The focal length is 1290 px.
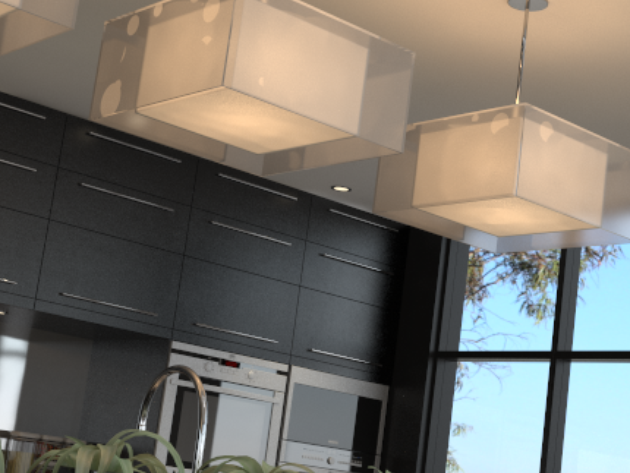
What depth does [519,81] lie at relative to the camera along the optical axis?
3787mm

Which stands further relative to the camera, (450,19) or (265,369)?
(265,369)

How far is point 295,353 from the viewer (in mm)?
6446

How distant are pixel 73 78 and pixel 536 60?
1.92m

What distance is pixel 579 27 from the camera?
3.99 meters

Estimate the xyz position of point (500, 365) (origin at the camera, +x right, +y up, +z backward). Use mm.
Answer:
(928, -646, -6457)

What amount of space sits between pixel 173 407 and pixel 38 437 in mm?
681

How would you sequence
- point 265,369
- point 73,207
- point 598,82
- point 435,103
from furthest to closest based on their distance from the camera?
point 265,369 → point 73,207 → point 435,103 → point 598,82

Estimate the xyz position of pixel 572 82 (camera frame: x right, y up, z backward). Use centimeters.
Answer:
(89, 53, -449)

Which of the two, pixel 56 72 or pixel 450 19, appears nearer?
pixel 450 19

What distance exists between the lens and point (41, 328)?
6257 mm

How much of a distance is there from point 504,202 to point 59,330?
3242mm

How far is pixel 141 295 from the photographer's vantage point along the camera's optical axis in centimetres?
588

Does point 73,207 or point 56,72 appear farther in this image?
point 73,207

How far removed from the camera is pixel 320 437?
652cm

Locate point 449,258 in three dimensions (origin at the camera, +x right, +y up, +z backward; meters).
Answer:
(0.71, -0.12, -6.83)

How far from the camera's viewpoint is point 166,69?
9.59 ft

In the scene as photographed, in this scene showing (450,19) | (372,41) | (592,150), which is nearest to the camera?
(372,41)

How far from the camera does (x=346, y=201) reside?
22.0 ft

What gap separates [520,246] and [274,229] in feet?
8.39

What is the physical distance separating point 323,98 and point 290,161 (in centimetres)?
49

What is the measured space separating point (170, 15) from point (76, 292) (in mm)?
2894

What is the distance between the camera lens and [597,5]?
12.5 ft
